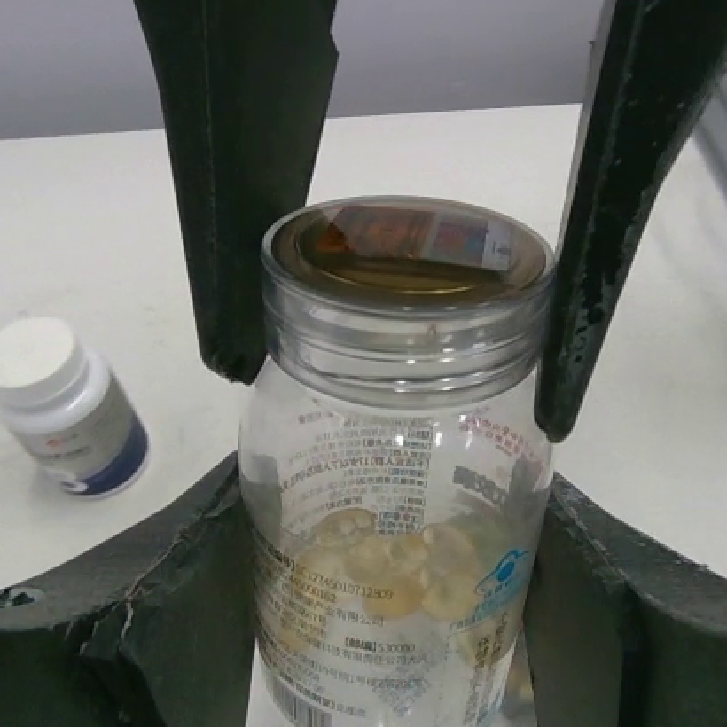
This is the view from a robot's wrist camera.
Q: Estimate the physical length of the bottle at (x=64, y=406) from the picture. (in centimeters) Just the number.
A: 9.4
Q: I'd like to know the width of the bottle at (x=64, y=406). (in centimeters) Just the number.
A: 4.7
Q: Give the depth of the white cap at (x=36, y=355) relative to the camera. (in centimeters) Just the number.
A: 28.7
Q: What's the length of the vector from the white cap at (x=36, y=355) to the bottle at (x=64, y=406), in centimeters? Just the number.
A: 2.4
